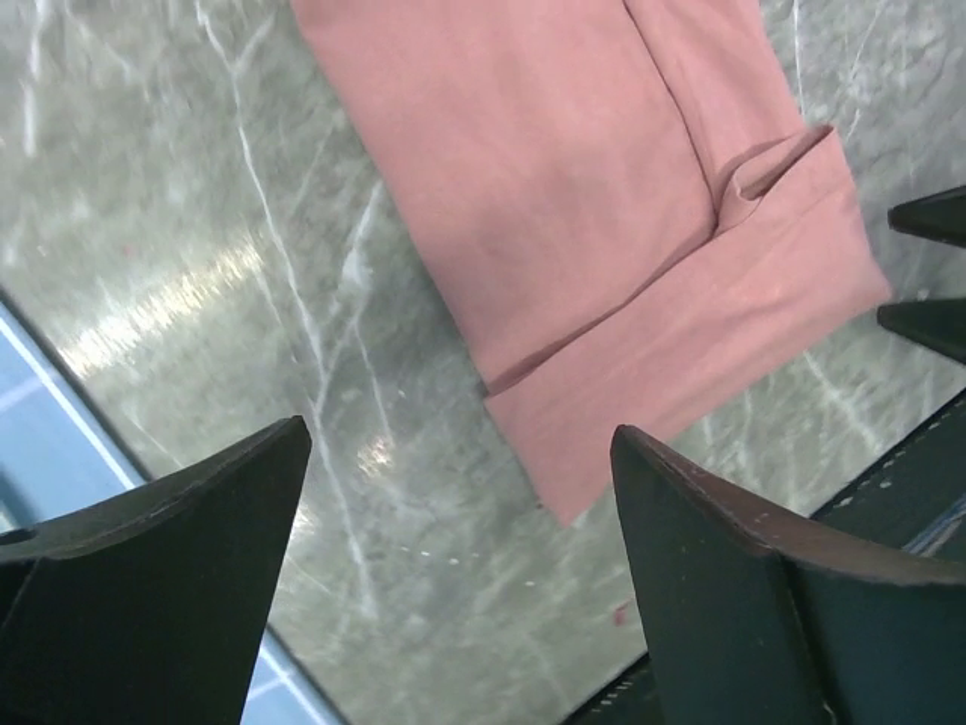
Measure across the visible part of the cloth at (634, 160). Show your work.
Real size ≈ 20.1 cm
Endpoints: (426, 263), (785, 86)
Size in pixels = sqrt((785 - 426)^2 + (263 - 86)^2) = 400 px
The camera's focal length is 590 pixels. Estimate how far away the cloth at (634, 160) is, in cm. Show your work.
Distance from the camera = focal length * real size / size in pixels = 590 * 20.1 / 400 = 29.6 cm
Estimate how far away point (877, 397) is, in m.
0.360
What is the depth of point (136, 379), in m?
0.245
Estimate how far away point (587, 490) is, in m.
0.310
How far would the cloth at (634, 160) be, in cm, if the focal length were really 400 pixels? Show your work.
Distance from the camera = focal length * real size / size in pixels = 400 * 20.1 / 400 = 20.1 cm
